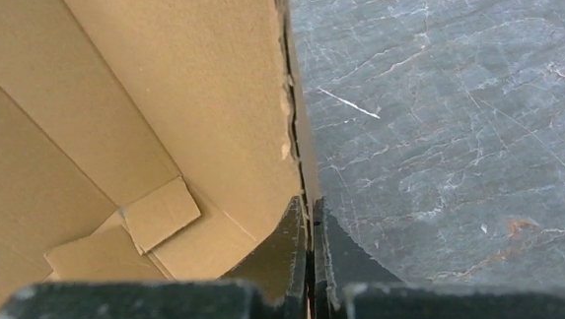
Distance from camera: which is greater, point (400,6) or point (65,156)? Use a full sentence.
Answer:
In this photo, of point (400,6) and point (65,156), the more distant one is point (400,6).
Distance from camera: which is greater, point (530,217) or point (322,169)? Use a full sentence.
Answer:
In this photo, of point (530,217) and point (322,169), the more distant one is point (322,169).
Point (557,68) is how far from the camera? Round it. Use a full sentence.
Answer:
Point (557,68) lies at roughly 0.32 m from the camera.
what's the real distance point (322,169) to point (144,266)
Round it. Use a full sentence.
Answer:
The estimated distance from point (144,266) to point (322,169) is 0.15 m.
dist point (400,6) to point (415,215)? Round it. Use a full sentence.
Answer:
Point (415,215) lies at a distance from point (400,6) of about 0.23 m.
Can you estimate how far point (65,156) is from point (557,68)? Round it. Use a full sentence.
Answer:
The actual distance between point (557,68) and point (65,156) is close to 0.37 m.
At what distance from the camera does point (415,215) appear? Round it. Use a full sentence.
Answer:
Point (415,215) sits 0.30 m from the camera.
